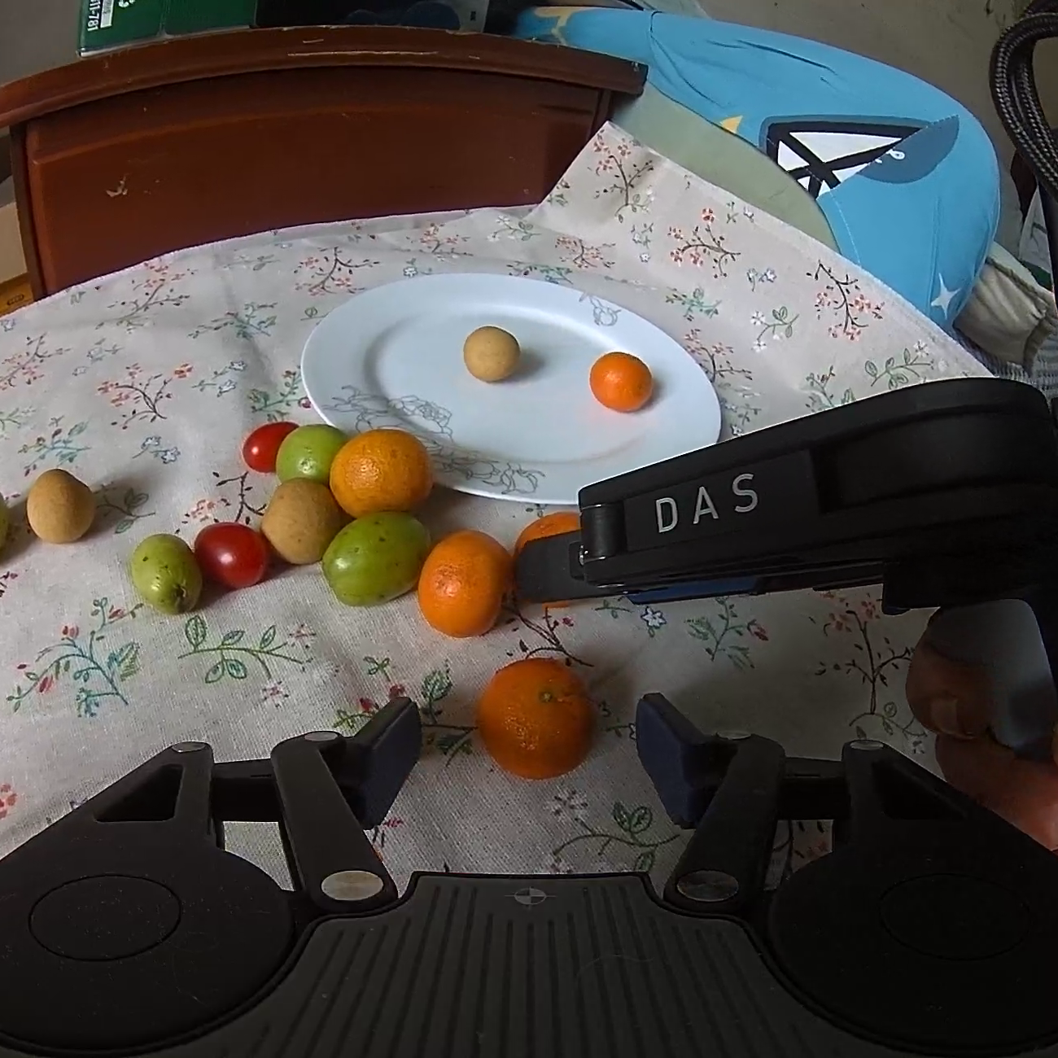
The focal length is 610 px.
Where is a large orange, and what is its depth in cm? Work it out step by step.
Location: (532, 710)
Edge pixels: (514, 662), (556, 776)
Apparent size = sqrt((556 - 514)^2 + (776 - 662)^2) = 121 px
True size: about 3.3 cm
Distance from the camera = focal length * true size / apparent size = 610 * 3.3 / 121 = 16.6 cm
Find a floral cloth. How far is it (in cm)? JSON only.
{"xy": [31, 681], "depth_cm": 14.5}
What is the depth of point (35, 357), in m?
0.256
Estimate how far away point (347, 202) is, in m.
0.377
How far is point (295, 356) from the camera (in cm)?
28.6
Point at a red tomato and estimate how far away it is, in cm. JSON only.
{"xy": [229, 553], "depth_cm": 18.0}
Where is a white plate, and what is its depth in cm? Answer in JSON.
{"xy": [532, 435], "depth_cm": 26.5}
